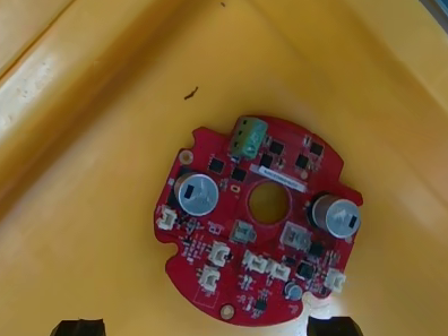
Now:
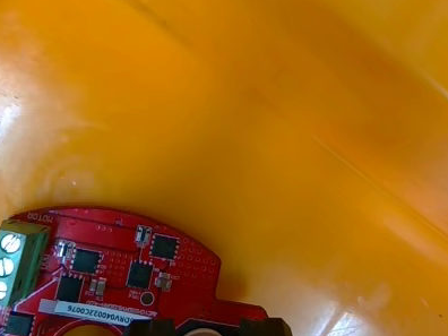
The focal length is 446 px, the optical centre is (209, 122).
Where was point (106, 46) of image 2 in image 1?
[261, 54]
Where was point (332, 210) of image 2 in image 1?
[369, 166]
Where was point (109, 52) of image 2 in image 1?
[262, 57]
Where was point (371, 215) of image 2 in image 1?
[392, 173]
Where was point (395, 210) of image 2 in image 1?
[406, 173]
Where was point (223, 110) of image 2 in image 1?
[318, 98]
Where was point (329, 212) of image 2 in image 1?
[368, 167]
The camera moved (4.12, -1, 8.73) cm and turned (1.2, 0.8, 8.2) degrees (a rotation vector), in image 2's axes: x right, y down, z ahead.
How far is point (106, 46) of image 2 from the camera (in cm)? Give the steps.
Same point in image 1: (261, 54)
Lens distortion: small
Without the rotation = (261, 54) rotated by (-1.2, -0.8, -8.2) degrees = (245, 57)
Disparity in x = 245 − 106 = 139 px
Pixels from centre = 245 − 209 = 36 px
Depth = (focal length × move right − pixels from centre × move ahead) / disparity = (446 × 4.12 − 36 × 8.73) / 139 = (1837.52 − 314.28) / 139 = 1523.24 / 139 = 11.0 cm
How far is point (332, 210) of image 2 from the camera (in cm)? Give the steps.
Same point in image 1: (369, 166)
Lens distortion: small
Without the rotation = (369, 166) rotated by (-1.2, -0.8, -8.2) degrees = (368, 152)
Disparity in y = 152 − 210 = -58 px
Pixels from centre = 152 − 122 = 30 px
Depth = (focal length × move down − pixels from centre × move ahead) / disparity = (446 × (-1) − 30 × 8.73) / (-58) = (-446 − 261.9) / (-58) = -707.9 / (-58) = 12.2 cm
